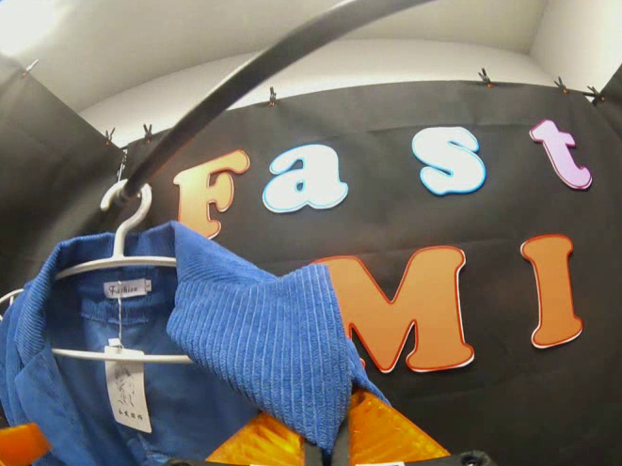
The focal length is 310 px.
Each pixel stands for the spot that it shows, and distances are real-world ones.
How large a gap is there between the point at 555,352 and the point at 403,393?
0.367 meters

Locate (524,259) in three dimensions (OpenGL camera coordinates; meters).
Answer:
(0.495, -0.062, -0.571)

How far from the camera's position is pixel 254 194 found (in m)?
0.863

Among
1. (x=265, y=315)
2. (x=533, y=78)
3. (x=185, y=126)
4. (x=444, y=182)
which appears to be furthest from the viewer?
(x=533, y=78)

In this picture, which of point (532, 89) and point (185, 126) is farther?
point (532, 89)

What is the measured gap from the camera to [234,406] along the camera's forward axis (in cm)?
20.7

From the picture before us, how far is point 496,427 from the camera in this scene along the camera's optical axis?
0.422 metres

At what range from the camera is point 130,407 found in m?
0.201

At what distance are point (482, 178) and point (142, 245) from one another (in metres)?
0.783

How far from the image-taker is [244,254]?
2.553 ft

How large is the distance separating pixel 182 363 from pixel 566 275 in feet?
2.532

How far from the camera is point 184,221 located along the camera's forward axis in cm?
88.3

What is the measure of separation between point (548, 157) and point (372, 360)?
832 millimetres

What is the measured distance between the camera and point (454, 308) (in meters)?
0.573

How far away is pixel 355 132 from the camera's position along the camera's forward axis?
889 millimetres

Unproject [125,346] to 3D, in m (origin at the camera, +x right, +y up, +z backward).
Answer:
(-0.176, -0.117, -0.226)

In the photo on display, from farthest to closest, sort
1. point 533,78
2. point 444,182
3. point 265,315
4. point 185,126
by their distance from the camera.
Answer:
point 533,78 → point 444,182 → point 185,126 → point 265,315

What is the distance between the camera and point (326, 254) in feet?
2.357

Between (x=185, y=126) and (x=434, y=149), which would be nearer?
(x=185, y=126)

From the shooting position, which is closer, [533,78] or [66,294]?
[66,294]

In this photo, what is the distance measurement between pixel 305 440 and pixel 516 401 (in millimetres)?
647

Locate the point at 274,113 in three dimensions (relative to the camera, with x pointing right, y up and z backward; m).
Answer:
(-0.138, 0.507, -1.037)

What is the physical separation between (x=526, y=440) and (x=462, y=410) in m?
0.206
